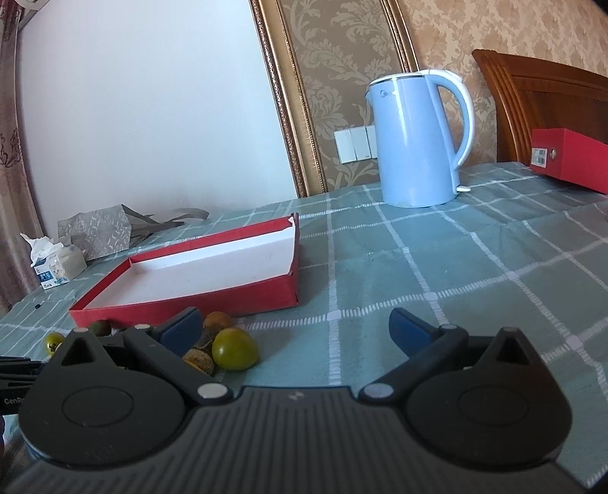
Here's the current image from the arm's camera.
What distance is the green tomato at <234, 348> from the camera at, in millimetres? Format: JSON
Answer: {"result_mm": 192}
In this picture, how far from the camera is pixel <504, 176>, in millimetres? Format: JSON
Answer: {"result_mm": 489}
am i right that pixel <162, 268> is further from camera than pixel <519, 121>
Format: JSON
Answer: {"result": false}
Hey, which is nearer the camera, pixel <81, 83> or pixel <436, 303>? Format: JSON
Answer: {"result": "pixel <436, 303>"}
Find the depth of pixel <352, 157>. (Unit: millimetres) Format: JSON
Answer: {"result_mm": 733}
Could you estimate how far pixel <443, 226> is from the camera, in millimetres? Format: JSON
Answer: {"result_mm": 356}
